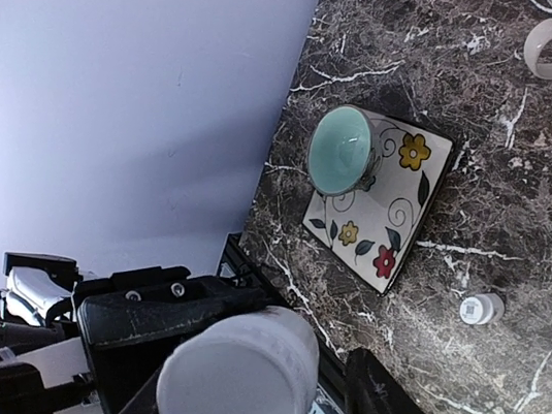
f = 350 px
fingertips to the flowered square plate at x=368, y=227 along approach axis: 32.8 centimeters.
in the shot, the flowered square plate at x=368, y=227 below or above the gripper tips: Above.
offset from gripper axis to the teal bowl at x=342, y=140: Right: 9.7 centimeters, down: 5.9 centimeters.
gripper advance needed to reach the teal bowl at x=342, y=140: 39.1 centimeters.
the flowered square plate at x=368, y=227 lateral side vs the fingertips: Right.
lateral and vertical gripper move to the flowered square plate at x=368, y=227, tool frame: Right: 13.1 centimeters, down: 15.8 centimeters.
